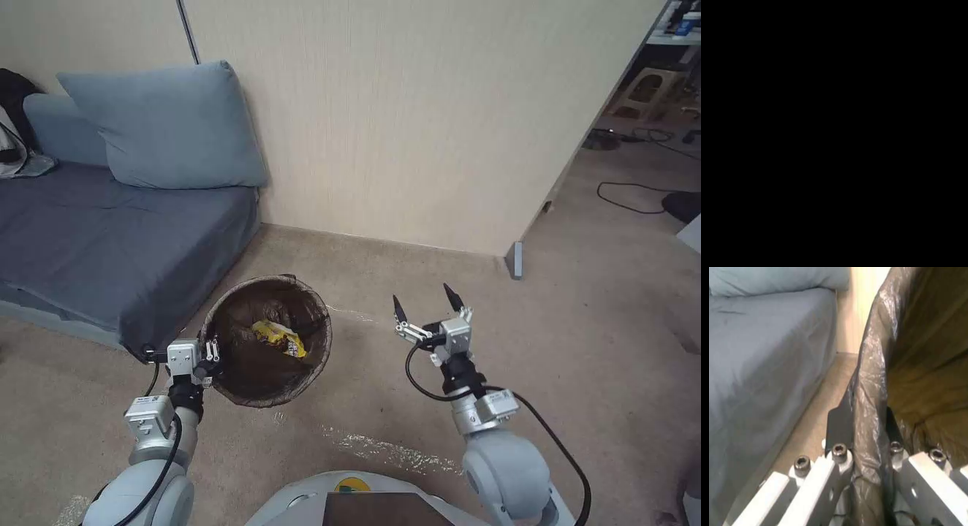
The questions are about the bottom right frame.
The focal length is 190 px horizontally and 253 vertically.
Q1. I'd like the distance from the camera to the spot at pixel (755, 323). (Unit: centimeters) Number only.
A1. 61.2

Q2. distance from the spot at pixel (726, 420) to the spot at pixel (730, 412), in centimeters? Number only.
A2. 1.5

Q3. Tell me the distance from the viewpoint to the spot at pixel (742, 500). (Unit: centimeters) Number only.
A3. 48.9

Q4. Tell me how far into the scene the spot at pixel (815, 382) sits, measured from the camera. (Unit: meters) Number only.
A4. 0.728

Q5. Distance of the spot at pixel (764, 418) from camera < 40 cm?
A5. No

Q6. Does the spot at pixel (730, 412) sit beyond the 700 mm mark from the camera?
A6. No

